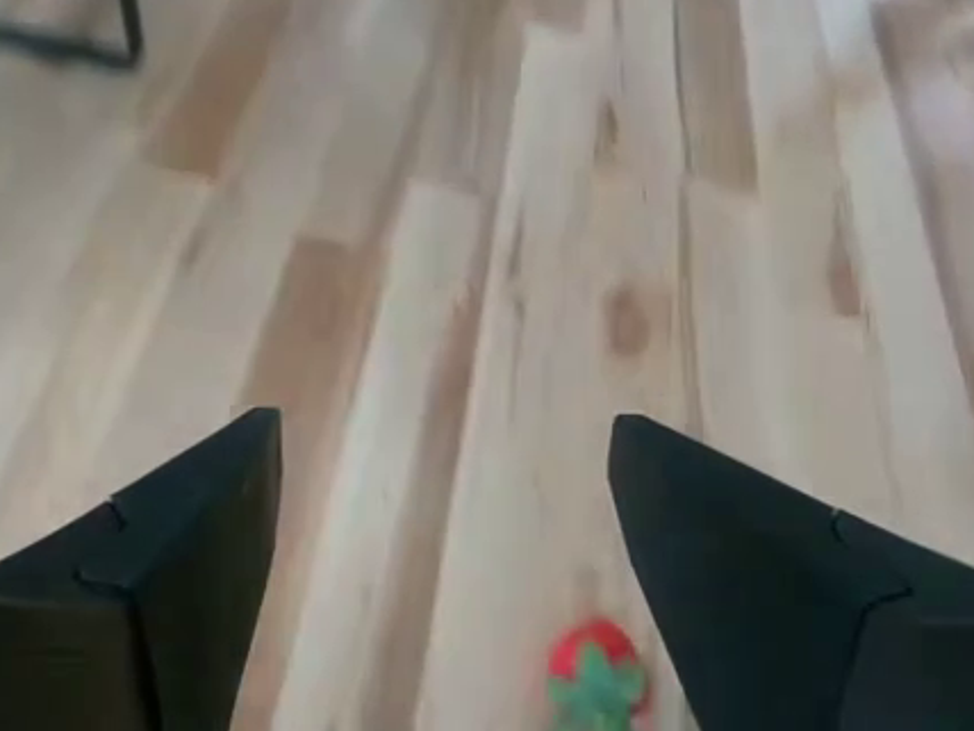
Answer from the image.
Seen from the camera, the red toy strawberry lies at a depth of 24.3 centimeters.
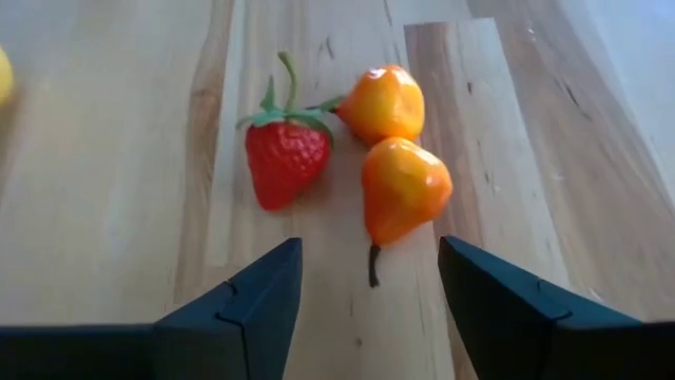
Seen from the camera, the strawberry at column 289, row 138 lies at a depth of 11.5 centimeters.
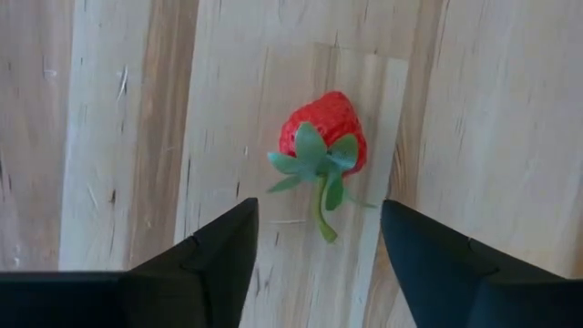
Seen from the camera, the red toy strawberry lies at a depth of 9.4 centimeters.
